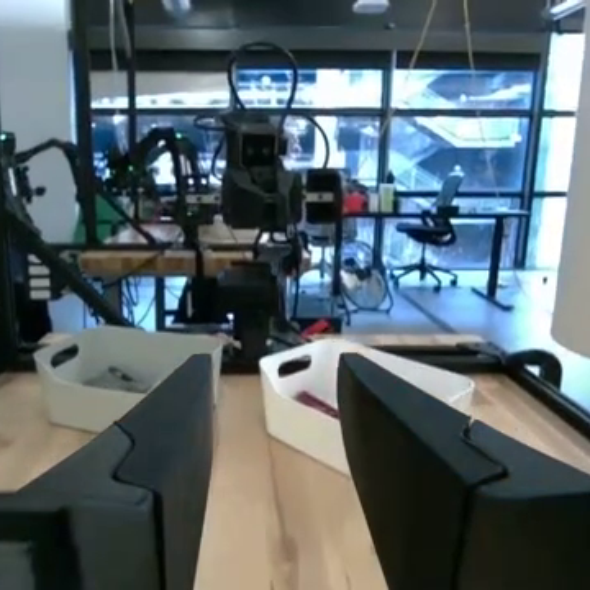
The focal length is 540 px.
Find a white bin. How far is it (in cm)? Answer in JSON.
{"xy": [143, 353], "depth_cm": 69.2}
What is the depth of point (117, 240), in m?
2.048
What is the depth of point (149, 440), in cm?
7.0
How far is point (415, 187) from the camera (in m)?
4.433
